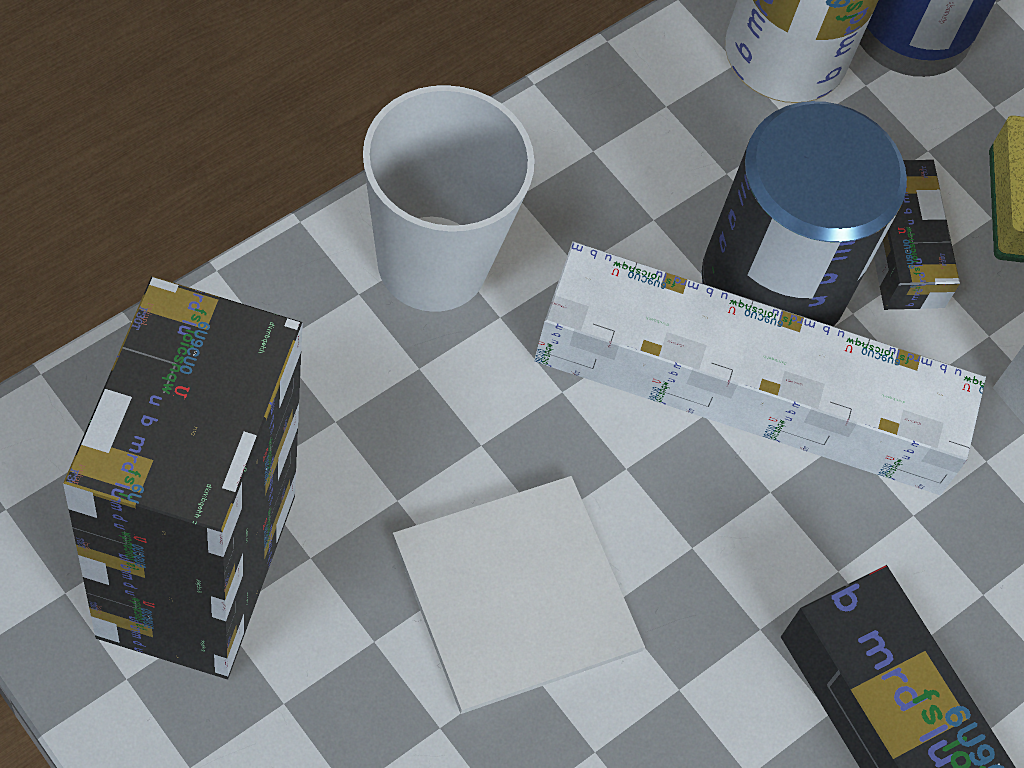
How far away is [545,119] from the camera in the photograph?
104.8 cm

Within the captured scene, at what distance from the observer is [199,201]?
196.4 cm

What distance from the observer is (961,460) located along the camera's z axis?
0.942 metres

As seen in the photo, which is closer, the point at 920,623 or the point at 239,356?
the point at 239,356

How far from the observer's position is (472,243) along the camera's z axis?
919mm

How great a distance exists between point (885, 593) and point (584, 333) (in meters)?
0.179

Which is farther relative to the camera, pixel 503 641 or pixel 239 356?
pixel 503 641

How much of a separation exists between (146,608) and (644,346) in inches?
10.19

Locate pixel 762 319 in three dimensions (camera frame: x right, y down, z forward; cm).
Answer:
(11.7, -3.0, 96.1)

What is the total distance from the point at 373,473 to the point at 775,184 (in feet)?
0.741

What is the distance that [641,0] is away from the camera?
83.78 inches

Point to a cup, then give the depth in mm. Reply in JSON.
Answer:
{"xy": [443, 182], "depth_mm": 988}

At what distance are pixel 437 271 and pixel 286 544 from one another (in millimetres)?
142

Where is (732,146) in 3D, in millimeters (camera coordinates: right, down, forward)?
(113, -122, 1053)

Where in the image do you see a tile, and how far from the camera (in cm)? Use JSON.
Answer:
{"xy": [517, 594], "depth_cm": 92.6}

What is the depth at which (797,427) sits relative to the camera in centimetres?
96.2

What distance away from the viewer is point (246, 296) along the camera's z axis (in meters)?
0.984

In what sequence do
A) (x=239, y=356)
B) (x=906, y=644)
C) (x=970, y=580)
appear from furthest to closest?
(x=970, y=580) > (x=906, y=644) > (x=239, y=356)

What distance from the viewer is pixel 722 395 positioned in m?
0.957
